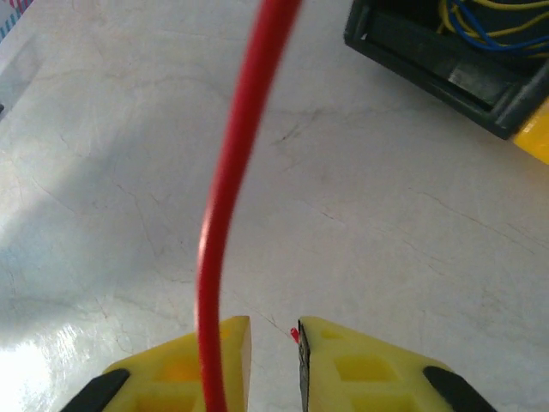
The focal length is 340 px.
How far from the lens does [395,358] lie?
0.224 ft

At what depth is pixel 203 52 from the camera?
308 millimetres

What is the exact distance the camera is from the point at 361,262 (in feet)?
0.695

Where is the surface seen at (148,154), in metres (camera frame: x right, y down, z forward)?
(-0.109, -0.048, 0.302)

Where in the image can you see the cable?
(232, 172)

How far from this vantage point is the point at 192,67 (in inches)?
12.16

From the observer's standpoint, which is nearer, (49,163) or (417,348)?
(417,348)

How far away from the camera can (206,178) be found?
0.272 m

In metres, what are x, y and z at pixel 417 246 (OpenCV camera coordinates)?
(0.088, 0.024, 0.202)

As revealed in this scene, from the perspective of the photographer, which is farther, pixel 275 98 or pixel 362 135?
pixel 275 98

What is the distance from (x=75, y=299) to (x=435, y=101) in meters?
0.325

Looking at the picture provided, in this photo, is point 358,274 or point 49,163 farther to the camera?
point 49,163

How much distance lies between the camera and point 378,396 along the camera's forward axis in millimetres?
58

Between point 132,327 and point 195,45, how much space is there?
255 mm

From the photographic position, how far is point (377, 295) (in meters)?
0.203

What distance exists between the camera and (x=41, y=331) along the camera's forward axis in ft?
0.978

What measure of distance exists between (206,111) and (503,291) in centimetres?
24.7

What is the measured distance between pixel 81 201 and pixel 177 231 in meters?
0.120
